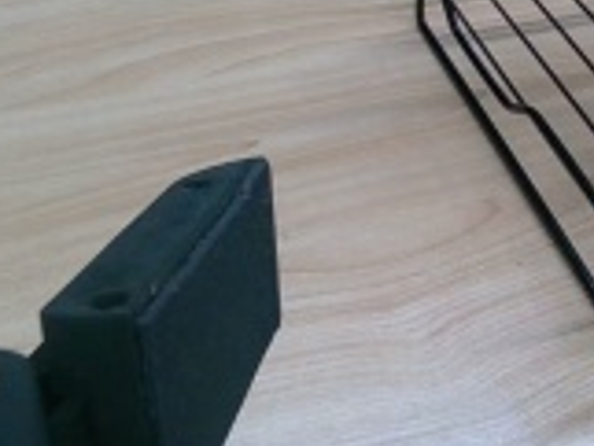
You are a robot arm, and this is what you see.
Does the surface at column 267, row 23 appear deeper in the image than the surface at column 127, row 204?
yes
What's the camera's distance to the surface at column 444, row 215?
Somewhere near 28.4 centimetres.
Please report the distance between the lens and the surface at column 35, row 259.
Its depth is about 27.8 centimetres.
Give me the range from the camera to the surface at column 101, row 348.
The depth is 6.9 centimetres.
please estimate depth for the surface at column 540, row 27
About 36.0 centimetres from the camera.
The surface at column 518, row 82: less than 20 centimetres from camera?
no
